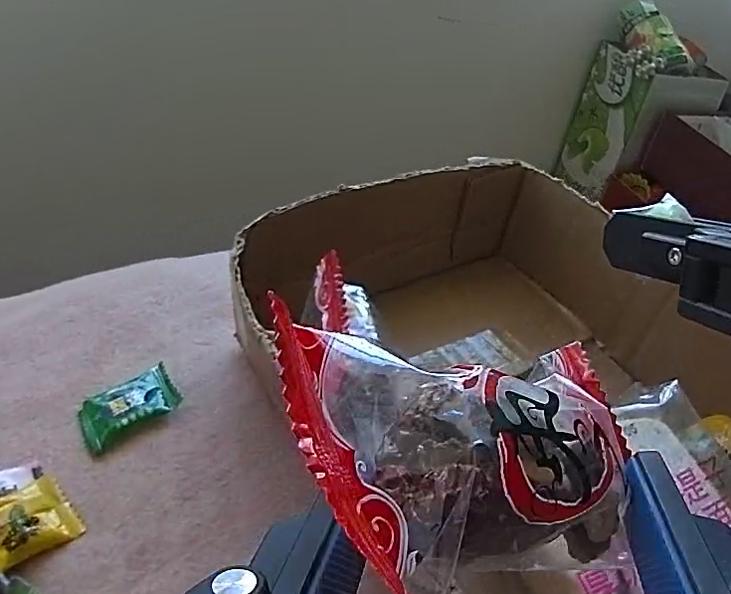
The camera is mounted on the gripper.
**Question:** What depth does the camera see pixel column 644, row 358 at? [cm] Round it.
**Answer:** Roughly 27 cm from the viewpoint.

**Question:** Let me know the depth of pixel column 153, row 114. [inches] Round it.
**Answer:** About 25 in from the camera.

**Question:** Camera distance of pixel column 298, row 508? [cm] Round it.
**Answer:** Roughly 22 cm from the viewpoint.

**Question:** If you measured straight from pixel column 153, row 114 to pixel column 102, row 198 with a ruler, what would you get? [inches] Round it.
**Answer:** My estimate is 5 in.

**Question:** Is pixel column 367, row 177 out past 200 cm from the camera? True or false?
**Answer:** false

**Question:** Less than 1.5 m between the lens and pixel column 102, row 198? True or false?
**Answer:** true

